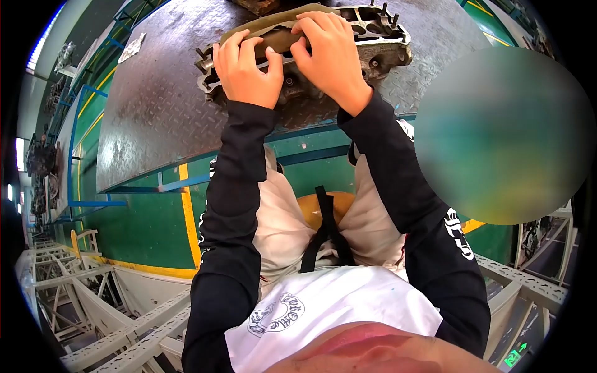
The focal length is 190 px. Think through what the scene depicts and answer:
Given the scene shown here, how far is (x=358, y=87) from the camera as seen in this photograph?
0.691ft

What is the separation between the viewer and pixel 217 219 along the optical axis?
28.6 cm

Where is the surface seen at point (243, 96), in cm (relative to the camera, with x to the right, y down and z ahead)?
(-6.8, -11.6, 22.6)

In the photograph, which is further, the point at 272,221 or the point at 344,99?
the point at 272,221

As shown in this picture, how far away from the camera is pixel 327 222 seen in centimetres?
52.1

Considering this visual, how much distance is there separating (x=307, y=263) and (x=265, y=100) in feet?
1.132

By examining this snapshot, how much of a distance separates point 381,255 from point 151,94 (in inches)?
31.65

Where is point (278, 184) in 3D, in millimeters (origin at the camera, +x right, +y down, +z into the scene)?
(-34, -2, 408)

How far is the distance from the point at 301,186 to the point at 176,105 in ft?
1.998

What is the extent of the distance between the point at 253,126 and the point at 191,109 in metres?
0.302

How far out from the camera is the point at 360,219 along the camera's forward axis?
396mm

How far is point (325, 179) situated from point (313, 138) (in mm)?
294

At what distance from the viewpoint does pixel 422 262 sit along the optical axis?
0.222 meters

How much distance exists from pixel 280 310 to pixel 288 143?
96.9 centimetres

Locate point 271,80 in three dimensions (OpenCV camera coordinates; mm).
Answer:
(-31, -139, 225)

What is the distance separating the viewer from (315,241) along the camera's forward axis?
1.484 feet

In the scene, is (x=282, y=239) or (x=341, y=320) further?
(x=282, y=239)

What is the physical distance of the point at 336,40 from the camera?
0.579 feet

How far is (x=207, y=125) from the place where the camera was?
0.410 m

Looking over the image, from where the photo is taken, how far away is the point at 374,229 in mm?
356
